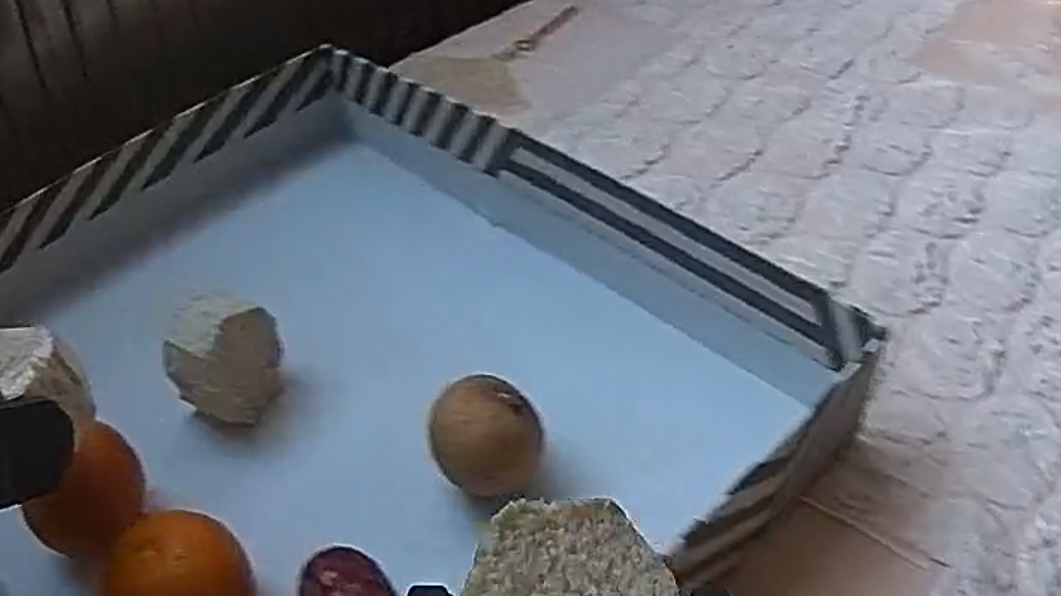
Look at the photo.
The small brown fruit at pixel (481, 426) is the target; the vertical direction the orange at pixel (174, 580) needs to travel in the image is up.
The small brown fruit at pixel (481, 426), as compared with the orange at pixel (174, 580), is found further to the right in the image.
